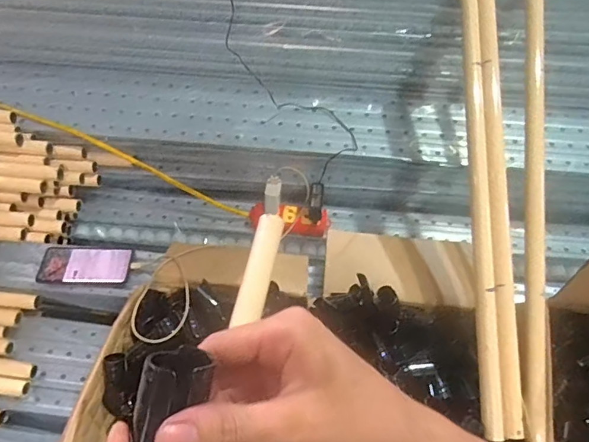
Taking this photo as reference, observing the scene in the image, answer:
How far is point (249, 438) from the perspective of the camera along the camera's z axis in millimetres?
215

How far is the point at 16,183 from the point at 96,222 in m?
0.175

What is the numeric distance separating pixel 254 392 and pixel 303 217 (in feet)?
2.292

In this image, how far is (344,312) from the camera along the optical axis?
73.5cm

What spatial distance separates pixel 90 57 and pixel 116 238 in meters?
0.376

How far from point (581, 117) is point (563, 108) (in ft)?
0.131

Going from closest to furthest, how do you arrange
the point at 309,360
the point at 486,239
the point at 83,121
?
the point at 309,360 < the point at 486,239 < the point at 83,121

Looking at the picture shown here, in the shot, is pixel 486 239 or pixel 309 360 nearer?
pixel 309 360

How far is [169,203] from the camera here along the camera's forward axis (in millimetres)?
1021

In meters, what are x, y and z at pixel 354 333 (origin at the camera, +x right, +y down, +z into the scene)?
(0.093, 0.174, 0.733)

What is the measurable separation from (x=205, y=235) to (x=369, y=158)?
1.260ft

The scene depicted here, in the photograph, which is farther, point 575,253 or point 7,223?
point 575,253

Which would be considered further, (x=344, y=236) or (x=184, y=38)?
(x=184, y=38)

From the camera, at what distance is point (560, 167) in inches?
35.79

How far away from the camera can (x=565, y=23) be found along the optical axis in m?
0.836

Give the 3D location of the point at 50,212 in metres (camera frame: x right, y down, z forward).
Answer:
(-0.482, -0.018, 0.930)

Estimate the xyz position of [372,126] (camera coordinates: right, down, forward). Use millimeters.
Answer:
(155, -188, 936)

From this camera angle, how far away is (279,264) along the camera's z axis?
911 millimetres

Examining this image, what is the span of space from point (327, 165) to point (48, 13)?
0.627 m

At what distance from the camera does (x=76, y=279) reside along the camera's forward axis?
2.742ft

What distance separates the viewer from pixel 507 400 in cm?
64.8

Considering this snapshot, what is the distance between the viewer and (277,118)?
945mm

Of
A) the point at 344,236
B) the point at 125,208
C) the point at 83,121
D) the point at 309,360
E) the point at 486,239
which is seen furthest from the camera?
the point at 125,208
